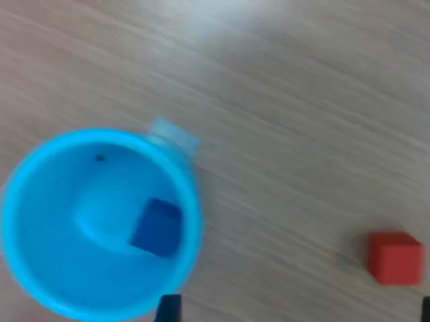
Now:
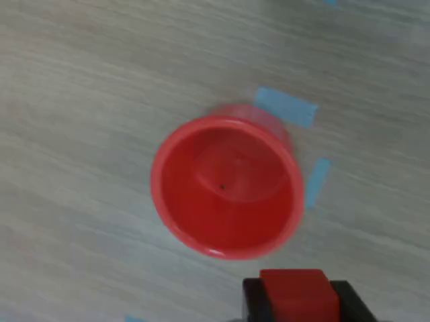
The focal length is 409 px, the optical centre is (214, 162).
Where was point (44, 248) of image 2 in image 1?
out of view
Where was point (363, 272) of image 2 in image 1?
out of view
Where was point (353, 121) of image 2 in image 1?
out of view
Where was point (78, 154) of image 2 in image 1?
out of view
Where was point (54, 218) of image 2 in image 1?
out of view
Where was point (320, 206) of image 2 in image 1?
out of view
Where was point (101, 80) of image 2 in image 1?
out of view
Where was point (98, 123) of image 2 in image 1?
out of view
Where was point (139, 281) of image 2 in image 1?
out of view
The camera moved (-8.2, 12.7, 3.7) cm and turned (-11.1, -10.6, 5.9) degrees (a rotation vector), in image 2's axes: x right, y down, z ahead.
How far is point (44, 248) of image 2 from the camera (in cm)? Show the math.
In image 1: out of view, so can't triangulate
Estimated depth ≈ 39.3 cm
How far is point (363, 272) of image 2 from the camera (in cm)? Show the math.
In image 1: out of view, so can't triangulate
Estimated depth ≈ 33.1 cm
